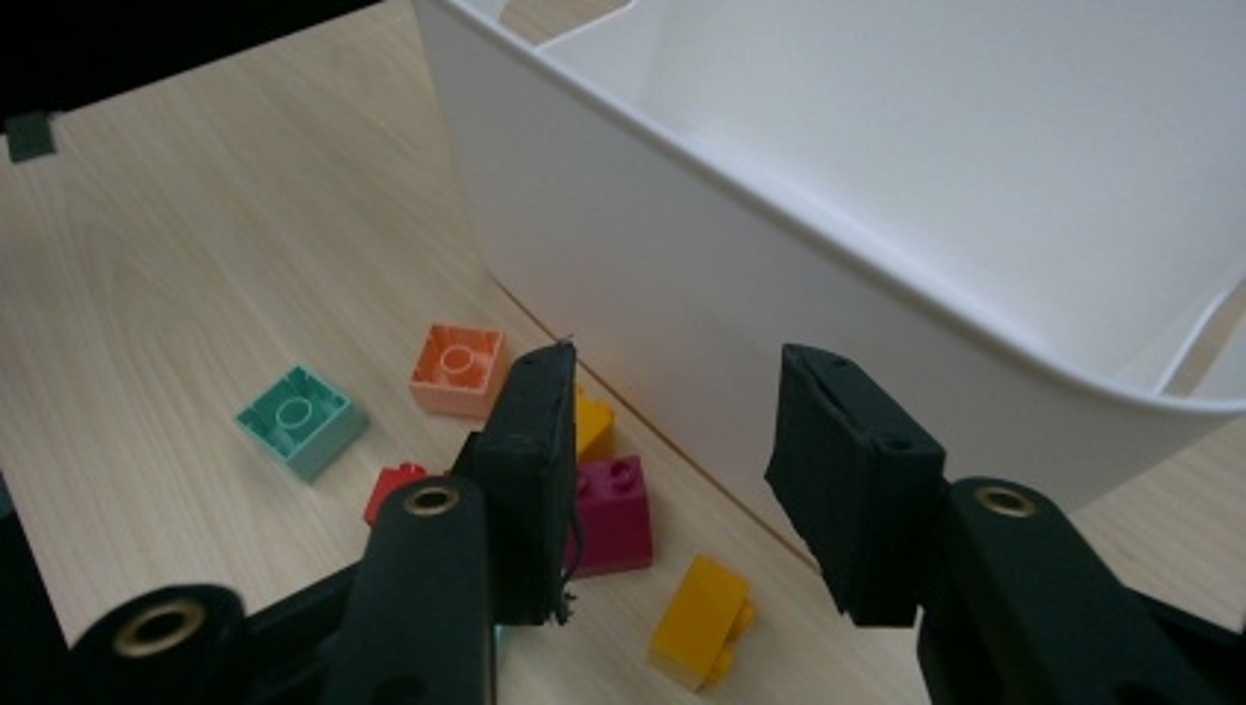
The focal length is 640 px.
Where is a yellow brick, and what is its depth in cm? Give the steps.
Location: (706, 618)
Endpoints: (667, 606), (735, 640)
Apparent size = sqrt((735 - 667)^2 + (640 - 606)^2) = 76 px
True size ≈ 2.4 cm
Depth = focal length * true size / apparent size = 640 * 2.4 / 76 = 20.2 cm
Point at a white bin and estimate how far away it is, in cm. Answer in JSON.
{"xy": [824, 280], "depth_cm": 13.0}
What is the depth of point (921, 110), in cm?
27.8
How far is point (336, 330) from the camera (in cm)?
29.1
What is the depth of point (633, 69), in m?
0.319
